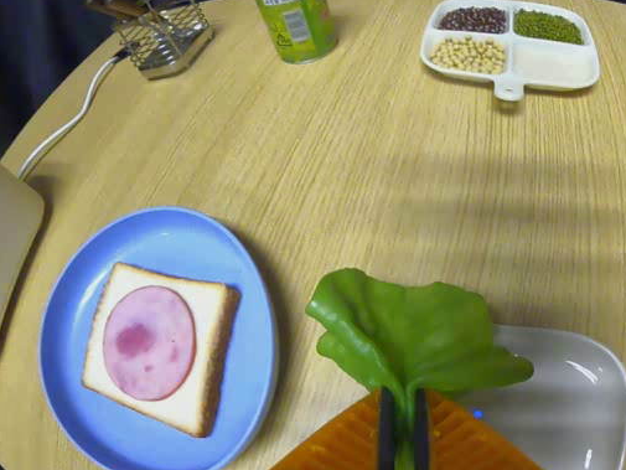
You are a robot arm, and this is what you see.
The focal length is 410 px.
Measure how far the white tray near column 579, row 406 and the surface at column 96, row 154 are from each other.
508 mm
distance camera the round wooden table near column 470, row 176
255 mm
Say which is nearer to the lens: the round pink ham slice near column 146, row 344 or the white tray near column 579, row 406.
the white tray
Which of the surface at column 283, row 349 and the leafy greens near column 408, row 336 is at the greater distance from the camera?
the surface at column 283, row 349
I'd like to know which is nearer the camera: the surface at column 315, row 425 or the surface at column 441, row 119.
the surface at column 315, row 425
